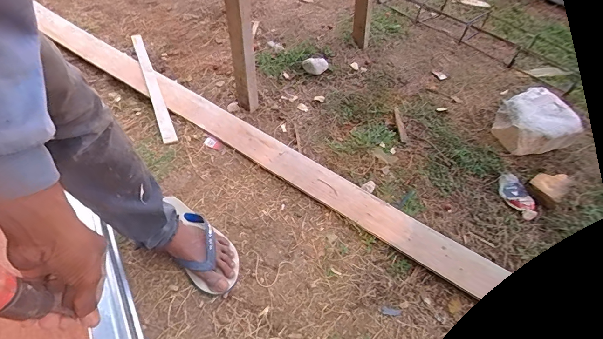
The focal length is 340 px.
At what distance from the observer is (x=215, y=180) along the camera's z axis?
82.8 centimetres

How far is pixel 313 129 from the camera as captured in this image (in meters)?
0.996

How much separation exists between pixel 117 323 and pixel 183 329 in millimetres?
151

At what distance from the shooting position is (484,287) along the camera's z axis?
0.687 metres

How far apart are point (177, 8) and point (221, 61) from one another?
0.426 m

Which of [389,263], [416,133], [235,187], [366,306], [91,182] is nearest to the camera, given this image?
[91,182]

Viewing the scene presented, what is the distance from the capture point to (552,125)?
0.939 m

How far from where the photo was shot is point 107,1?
1.389m

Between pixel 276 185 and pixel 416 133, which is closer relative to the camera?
pixel 276 185

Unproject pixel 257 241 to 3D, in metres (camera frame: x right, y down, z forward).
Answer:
(-0.095, 0.157, 0.741)

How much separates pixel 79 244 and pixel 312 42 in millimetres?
1135

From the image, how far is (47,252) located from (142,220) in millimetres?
269

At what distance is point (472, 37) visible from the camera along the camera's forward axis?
132.3 cm

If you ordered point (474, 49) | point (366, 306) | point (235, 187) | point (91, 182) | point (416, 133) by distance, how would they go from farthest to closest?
point (474, 49) → point (416, 133) → point (235, 187) → point (366, 306) → point (91, 182)

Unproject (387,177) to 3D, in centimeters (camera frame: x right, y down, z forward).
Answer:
(22.1, 2.0, 87.3)

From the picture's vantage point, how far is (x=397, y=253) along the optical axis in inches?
29.30

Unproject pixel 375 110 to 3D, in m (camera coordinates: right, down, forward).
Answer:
(0.227, -0.181, 1.049)

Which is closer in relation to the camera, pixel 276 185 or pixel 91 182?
pixel 91 182

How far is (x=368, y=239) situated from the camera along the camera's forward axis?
2.496 ft

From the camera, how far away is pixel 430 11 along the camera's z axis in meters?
1.510

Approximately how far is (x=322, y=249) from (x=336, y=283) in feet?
0.265

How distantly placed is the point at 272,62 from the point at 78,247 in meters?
0.972
